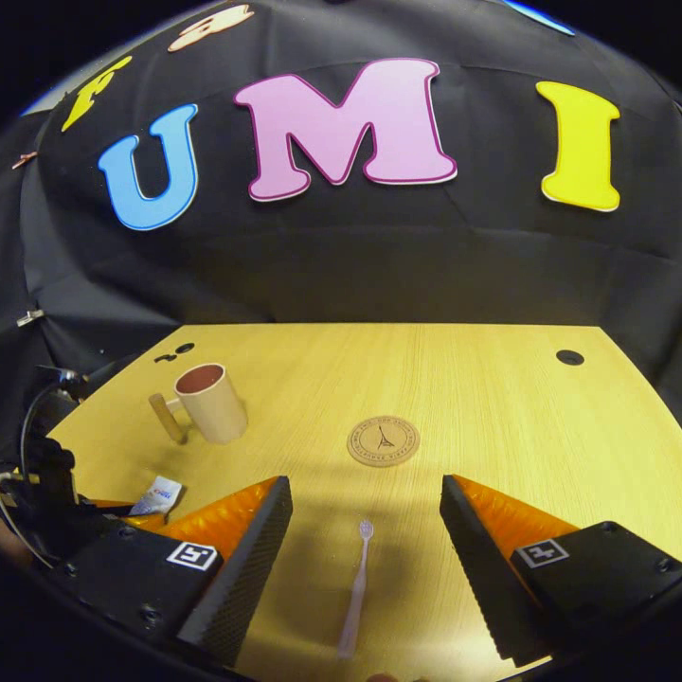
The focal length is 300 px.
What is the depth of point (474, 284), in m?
0.540
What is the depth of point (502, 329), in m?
0.565
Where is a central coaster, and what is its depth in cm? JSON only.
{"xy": [383, 441], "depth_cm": 34.1}
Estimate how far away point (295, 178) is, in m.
0.449
